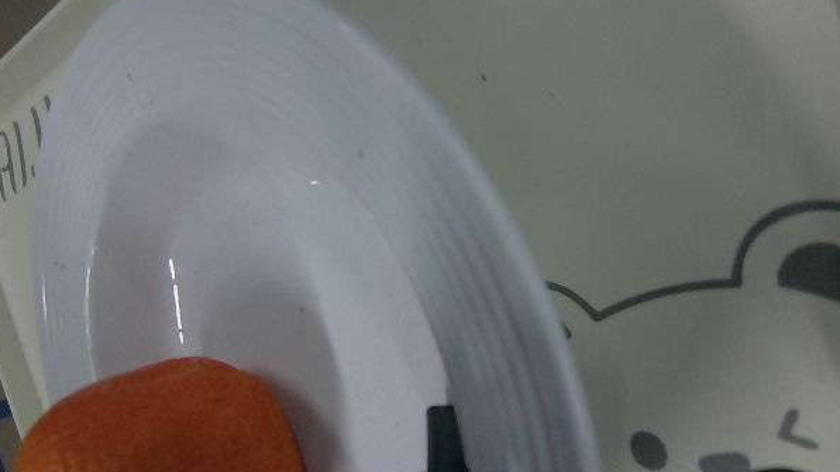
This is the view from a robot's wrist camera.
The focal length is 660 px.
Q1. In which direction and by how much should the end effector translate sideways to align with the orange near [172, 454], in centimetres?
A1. left by 7.4

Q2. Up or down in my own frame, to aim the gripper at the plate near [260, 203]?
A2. up

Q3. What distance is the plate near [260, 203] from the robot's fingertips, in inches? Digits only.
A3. 3.3

